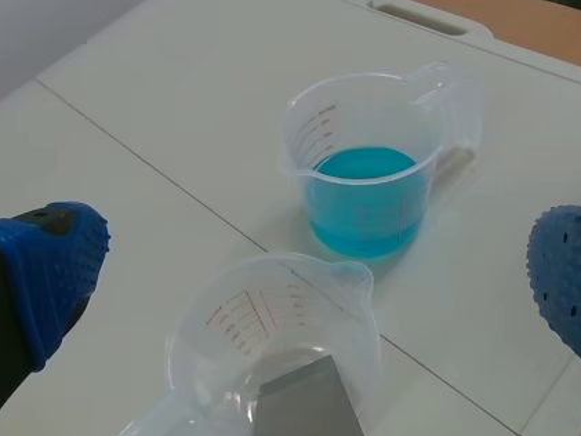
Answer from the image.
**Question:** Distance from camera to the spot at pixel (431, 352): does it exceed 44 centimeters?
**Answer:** No

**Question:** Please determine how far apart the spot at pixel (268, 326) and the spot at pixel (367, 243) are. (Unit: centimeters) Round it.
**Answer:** 8 centimeters

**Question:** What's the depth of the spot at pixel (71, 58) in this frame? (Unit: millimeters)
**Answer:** 559 millimeters

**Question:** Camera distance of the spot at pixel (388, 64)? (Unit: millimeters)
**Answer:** 468 millimeters

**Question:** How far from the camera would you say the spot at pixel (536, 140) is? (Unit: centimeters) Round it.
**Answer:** 39 centimeters

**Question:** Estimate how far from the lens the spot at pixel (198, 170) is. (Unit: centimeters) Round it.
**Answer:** 43 centimeters

